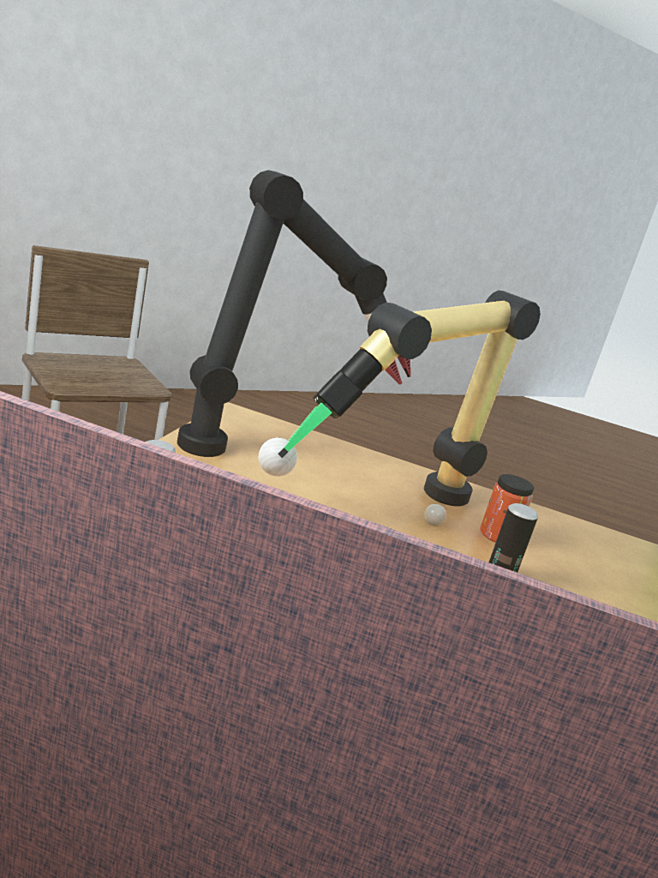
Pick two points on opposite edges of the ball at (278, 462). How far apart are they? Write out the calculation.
Real size: about 6.4 cm
Opposite edges: (278, 438), (278, 476)
Size in pixels = 476 - 438 = 38 px
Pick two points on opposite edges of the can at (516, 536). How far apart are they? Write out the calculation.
Real size: about 5.1 cm
Opposite edges: (499, 531), (528, 541)
Size in pixels = sqrt((528 - 499)^2 + (541 - 531)^2) = 31 px
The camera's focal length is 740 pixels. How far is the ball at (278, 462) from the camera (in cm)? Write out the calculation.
Depth = focal length * real size / size in pixels = 740 * 6.4 / 38 = 124.6 cm
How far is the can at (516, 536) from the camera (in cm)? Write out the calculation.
Depth = focal length * real size / size in pixels = 740 * 5.1 / 31 = 121.7 cm
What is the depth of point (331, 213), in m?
4.161
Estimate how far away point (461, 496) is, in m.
1.552
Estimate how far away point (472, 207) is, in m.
4.698
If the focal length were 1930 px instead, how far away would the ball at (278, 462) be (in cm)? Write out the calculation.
Depth = focal length * real size / size in pixels = 1930 * 6.4 / 38 = 325.1 cm
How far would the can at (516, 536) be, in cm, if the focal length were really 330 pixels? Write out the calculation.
Depth = focal length * real size / size in pixels = 330 * 5.1 / 31 = 54.3 cm
